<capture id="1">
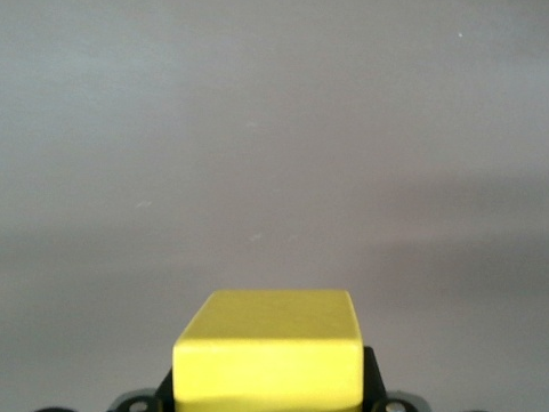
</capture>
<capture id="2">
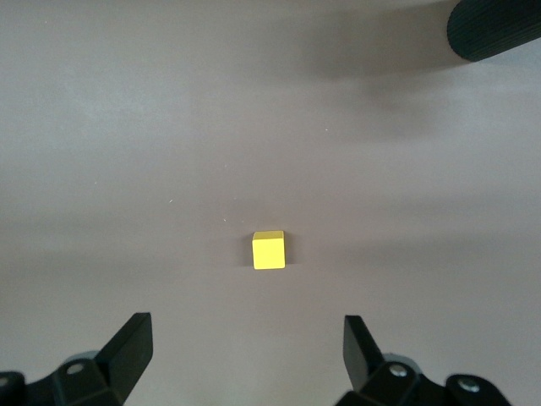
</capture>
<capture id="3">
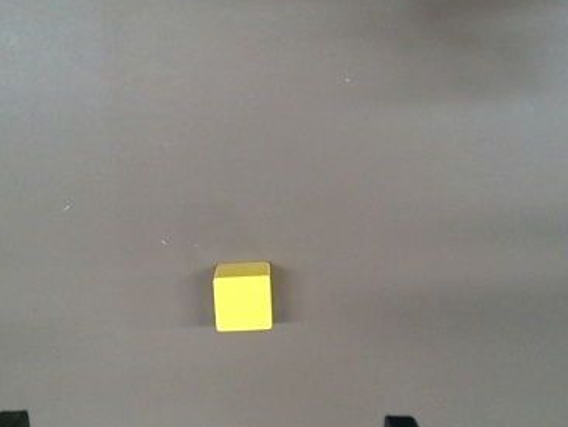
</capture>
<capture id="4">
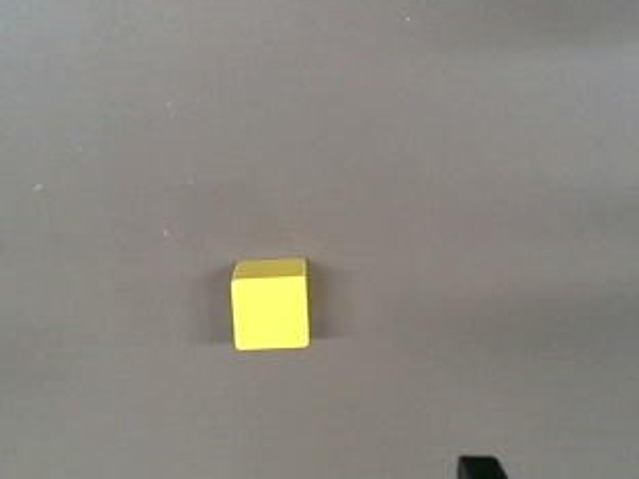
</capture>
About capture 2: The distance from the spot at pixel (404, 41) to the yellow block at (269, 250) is 0.377 metres.
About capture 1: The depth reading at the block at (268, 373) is 0.120 metres.
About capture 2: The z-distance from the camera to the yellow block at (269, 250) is 0.504 metres.
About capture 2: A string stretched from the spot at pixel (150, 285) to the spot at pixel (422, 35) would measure 0.603 metres.
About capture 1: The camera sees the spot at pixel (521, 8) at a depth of 0.308 metres.
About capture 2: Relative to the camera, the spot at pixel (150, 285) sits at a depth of 0.582 metres.
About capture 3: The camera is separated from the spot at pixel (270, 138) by 0.542 metres.
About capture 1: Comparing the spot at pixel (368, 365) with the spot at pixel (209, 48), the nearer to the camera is the spot at pixel (368, 365).
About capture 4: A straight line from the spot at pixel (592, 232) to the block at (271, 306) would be 0.233 metres long.
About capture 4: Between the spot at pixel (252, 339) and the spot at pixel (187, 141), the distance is 0.142 metres.
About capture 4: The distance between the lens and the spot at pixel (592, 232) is 0.565 metres.
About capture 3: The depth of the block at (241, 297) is 0.512 metres.
